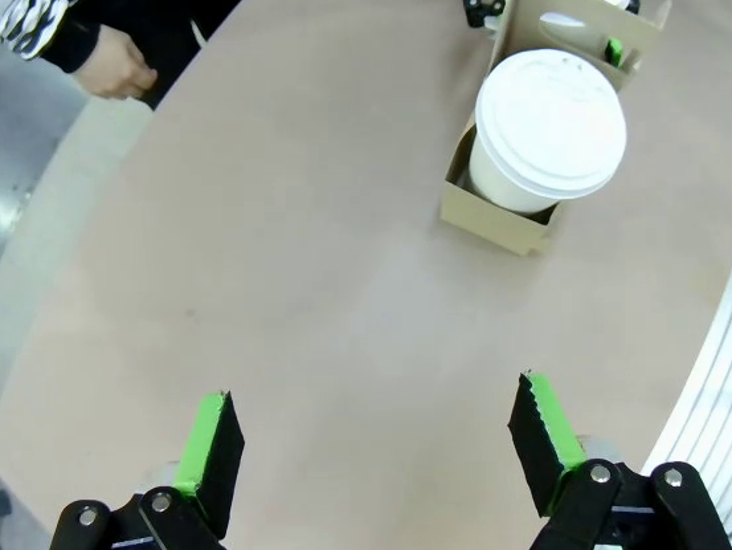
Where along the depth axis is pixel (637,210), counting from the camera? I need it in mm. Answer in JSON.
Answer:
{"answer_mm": 401}
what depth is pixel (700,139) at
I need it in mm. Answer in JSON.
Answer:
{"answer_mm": 405}
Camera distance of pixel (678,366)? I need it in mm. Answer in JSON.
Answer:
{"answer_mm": 373}
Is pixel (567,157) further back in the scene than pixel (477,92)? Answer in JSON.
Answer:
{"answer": false}
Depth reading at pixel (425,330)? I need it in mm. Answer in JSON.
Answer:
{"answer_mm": 406}
